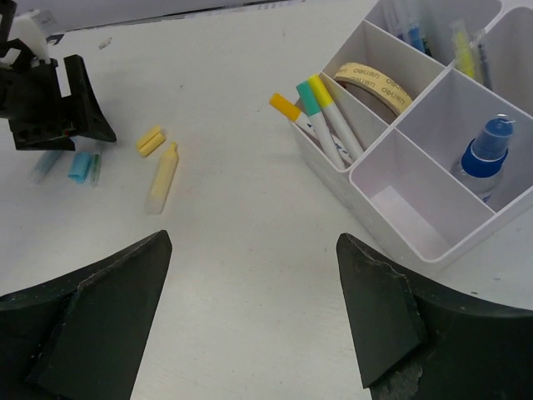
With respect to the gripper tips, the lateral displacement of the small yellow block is 14.9 centimetres left.
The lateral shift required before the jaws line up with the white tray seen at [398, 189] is 13.1 centimetres right.
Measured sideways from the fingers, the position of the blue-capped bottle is 14.1 centimetres right.
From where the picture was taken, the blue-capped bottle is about 20.6 centimetres away.
